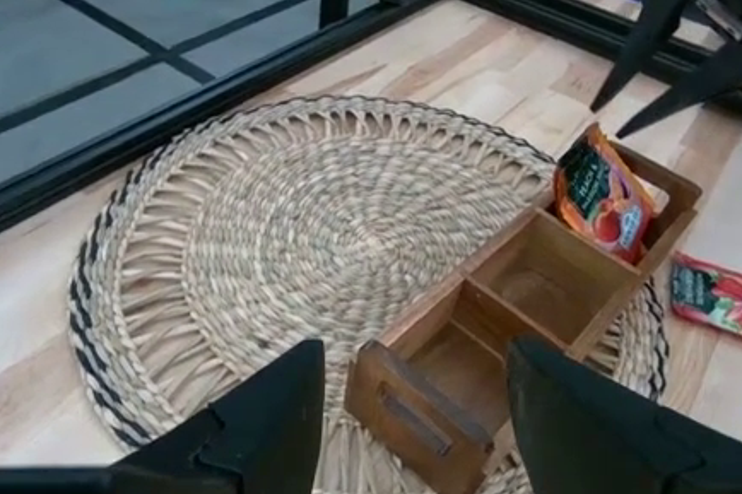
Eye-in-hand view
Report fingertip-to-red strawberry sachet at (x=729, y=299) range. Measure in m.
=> ~0.354 m
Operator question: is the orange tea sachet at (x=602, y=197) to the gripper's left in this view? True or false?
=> False
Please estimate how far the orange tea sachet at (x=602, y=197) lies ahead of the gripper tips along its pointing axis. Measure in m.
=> ~0.237 m
